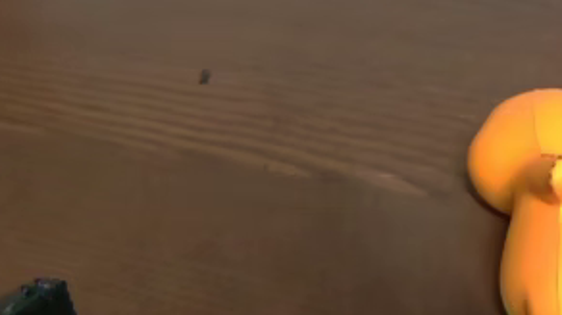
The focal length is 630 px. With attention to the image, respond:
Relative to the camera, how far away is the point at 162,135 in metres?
0.374

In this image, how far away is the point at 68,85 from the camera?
416 millimetres

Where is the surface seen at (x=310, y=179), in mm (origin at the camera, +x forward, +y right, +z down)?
(338, 17, 11)

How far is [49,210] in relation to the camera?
336 millimetres

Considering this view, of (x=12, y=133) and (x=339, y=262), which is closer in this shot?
(x=339, y=262)

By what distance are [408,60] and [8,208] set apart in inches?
9.88

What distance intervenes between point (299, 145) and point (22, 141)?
0.520 feet

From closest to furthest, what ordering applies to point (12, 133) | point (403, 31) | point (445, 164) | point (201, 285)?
point (201, 285) → point (445, 164) → point (12, 133) → point (403, 31)

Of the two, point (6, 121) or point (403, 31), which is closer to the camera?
point (6, 121)

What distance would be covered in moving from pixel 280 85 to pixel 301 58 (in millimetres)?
33

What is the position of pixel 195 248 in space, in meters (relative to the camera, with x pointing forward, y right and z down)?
(0.310, -0.039, 0.042)

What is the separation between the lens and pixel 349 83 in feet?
1.305

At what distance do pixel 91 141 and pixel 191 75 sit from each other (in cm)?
7.7

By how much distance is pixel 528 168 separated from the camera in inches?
10.19

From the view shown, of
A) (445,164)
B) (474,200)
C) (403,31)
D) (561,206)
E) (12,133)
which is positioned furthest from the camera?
(403,31)

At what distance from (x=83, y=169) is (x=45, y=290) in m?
0.268

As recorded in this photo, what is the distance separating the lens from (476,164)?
0.295 m

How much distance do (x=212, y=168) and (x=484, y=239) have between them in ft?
0.486

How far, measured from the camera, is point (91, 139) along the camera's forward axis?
37.5 centimetres

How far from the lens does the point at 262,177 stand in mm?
342

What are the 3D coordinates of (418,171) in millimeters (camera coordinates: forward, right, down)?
(335, 75, 8)

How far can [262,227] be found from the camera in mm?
316
